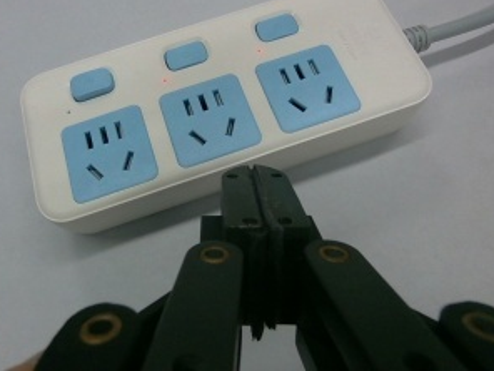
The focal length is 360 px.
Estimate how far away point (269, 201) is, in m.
0.091
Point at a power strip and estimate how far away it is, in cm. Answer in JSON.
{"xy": [282, 82], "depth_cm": 14.9}
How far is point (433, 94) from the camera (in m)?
0.178
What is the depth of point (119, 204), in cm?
13.7
